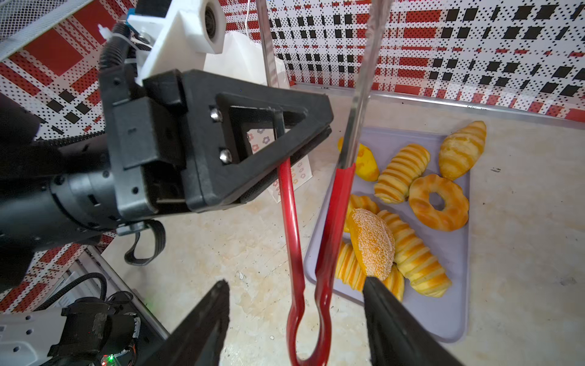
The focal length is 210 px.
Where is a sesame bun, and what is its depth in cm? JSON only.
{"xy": [372, 244], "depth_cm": 31.1}
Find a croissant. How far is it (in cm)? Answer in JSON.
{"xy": [462, 148], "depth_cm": 39.5}
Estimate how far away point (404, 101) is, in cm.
57.8
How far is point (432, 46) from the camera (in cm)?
48.4
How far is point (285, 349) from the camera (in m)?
0.355
